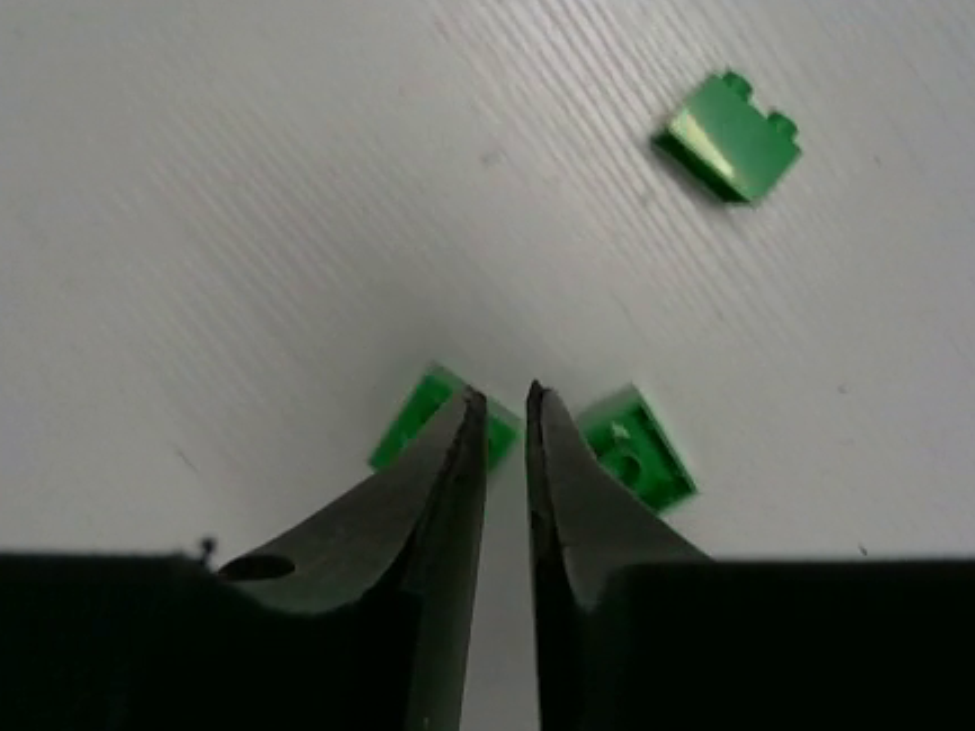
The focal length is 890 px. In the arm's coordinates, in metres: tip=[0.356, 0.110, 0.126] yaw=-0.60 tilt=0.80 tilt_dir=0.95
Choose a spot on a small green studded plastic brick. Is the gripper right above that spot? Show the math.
Small green studded plastic brick: at (399, 435)
Going straight down, the gripper lands at: (513, 328)
Gap right in the picture ≈ -0.014 m
Gap up in the picture ≈ 0.003 m
Picture right, in the arm's axes = (cos(yaw), sin(yaw)) = (cos(-0.60), sin(-0.60)) = (0.825, -0.565)
Picture up, in the arm's axes = (-sin(yaw), cos(yaw)) = (0.565, 0.825)
Move = gap right × picture right + gap up × picture up = -0.014 × (0.825, -0.565) + 0.003 × (0.565, 0.825) = (-0.010, 0.010) m
New position = tip + move = (0.356, 0.110) + (-0.010, 0.010) = (0.346, 0.120) m
Distance to move = √((-0.010)² + 0.010²) = 0.014 m
Lined up (within 0.02 m)? 0.014 < 0.02, so yes
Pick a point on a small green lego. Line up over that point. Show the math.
Small green lego: at (735, 147)
Going straight down, the gripper lands at: (513, 328)
Gap right in the picture ≈ 0.057 m
Gap up in the picture ≈ 0.051 m
Picture right, in the arm's axes = (cos(yaw), sin(yaw)) = (cos(-0.60), sin(-0.60)) = (0.825, -0.565)
Picture up, in the arm's axes = (-sin(yaw), cos(yaw)) = (0.565, 0.825)
Move = gap right × picture right + gap up × picture up = 0.057 × (0.825, -0.565) + 0.051 × (0.565, 0.825) = (0.076, 0.010) m
New position = tip + move = (0.356, 0.110) + (0.076, 0.010) = (0.432, 0.120) m
Distance to move = √(0.076² + 0.010²) = 0.077 m
Already lined up (within 0.02 m)? 0.077 ≥ 0.02, so no
